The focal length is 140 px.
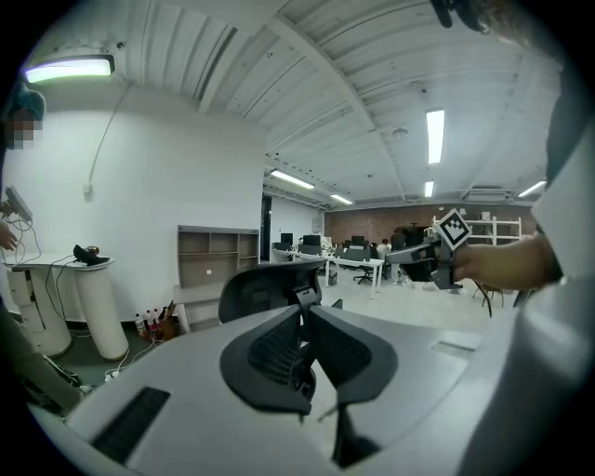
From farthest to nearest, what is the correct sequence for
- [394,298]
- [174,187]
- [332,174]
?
[332,174]
[394,298]
[174,187]

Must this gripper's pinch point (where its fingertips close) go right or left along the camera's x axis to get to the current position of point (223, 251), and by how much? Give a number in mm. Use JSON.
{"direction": "left", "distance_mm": 882}

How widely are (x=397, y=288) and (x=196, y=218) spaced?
14.457ft

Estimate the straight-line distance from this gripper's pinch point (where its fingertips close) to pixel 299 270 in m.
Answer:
0.244

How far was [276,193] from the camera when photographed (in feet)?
15.862

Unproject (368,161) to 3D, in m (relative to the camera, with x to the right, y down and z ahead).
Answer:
(1.530, -1.689, 2.683)

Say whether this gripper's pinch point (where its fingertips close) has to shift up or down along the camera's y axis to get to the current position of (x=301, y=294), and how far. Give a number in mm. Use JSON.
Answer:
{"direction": "down", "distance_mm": 90}

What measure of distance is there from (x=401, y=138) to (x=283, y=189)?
12.130ft

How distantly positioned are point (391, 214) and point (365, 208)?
3.431ft

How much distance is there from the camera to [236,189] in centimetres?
163.3

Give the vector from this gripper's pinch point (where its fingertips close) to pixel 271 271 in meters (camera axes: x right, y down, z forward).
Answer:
(-0.072, 0.022, 0.200)

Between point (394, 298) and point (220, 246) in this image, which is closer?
point (220, 246)

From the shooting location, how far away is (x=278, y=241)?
16.794ft

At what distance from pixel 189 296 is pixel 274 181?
3.848m

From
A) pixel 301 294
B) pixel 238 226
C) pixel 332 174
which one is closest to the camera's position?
pixel 301 294

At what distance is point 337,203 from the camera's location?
532.3 cm

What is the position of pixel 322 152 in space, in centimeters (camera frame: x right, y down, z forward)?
(45.6, -169.9, 250.2)

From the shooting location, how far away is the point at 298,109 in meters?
1.517

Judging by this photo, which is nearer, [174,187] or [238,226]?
[174,187]

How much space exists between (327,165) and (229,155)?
232.6 cm

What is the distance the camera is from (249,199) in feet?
5.809

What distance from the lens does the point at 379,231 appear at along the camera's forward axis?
5073 millimetres

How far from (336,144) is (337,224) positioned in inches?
162.29

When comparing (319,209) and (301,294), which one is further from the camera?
(319,209)

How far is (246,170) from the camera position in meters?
1.713

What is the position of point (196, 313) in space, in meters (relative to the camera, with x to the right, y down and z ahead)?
(-1.115, 0.829, 1.221)

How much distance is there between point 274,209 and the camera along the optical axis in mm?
4989
